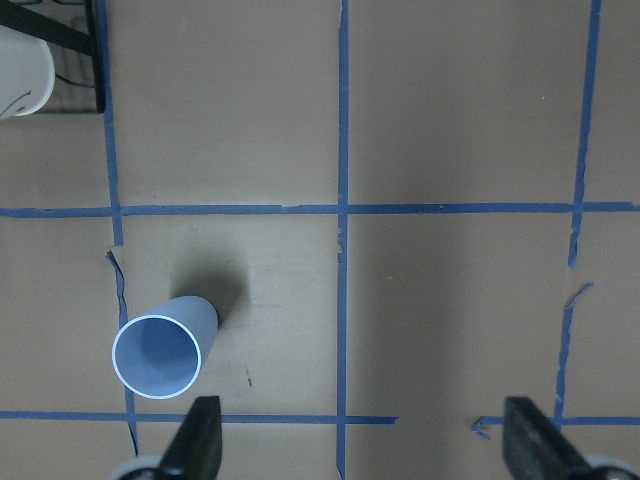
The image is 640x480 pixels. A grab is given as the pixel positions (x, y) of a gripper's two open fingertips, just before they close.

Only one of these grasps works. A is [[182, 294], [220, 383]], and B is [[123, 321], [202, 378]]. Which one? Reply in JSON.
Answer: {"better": "B", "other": "off_balance"}

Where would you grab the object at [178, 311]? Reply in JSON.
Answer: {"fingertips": [[120, 320], [197, 386]]}

